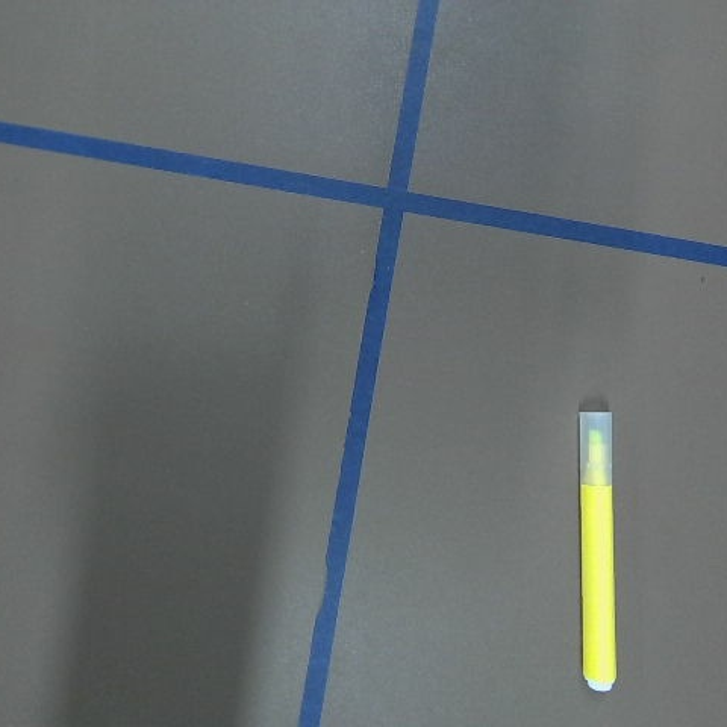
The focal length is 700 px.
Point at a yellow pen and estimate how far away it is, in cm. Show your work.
Position in the image: (597, 552)
Edges: (594, 412), (600, 691)
Size in the image = sqrt((600 - 594)^2 + (691 - 412)^2) = 279 px
True size: about 13.7 cm
Depth = focal length * true size / size in the image = 700 * 13.7 / 279 = 34.4 cm
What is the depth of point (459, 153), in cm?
35.2
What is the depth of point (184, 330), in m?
0.34
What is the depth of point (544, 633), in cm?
34.7
